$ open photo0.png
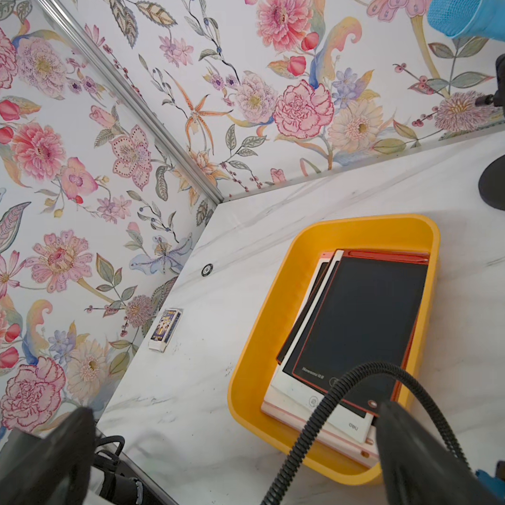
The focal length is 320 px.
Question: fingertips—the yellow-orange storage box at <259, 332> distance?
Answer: 17.4 inches

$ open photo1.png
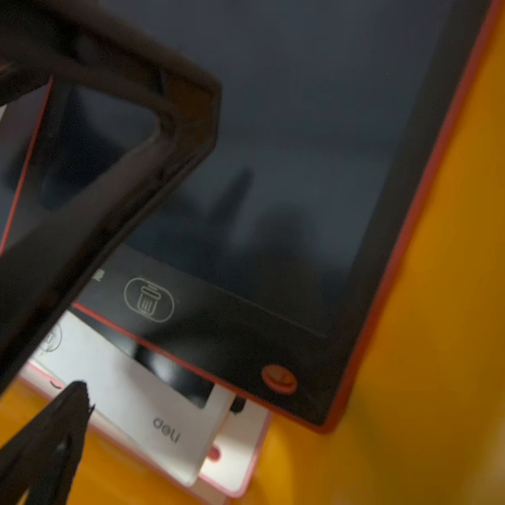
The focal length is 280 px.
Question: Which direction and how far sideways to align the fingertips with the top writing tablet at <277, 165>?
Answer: 0.8 inches to the right

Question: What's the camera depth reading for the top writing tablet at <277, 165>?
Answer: 3.7 inches

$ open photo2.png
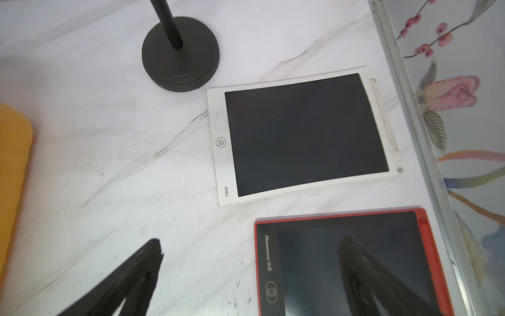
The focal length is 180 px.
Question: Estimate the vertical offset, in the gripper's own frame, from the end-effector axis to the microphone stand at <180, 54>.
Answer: 3.6 inches up

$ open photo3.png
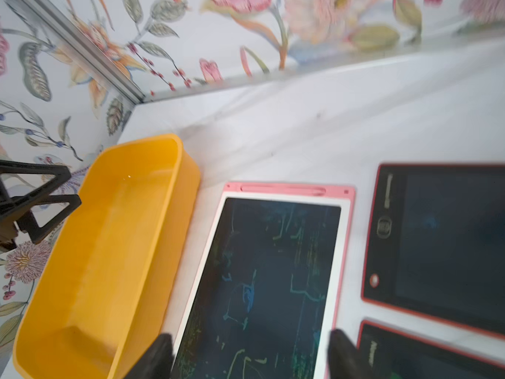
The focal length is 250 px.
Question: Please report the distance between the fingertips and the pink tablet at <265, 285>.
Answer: 7.8 inches

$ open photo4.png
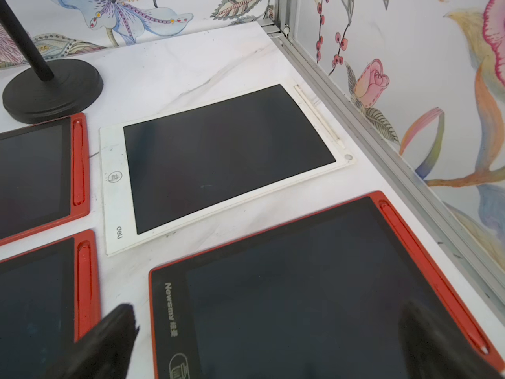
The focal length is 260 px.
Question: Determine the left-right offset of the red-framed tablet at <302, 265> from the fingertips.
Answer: 1.2 inches to the right

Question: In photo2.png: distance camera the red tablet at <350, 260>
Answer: 3.4 inches

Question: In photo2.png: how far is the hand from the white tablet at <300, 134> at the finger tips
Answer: 7.4 inches

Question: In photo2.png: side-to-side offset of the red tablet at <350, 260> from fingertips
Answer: 2.0 inches to the right

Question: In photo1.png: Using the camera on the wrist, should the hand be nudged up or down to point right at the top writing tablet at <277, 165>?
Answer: Up

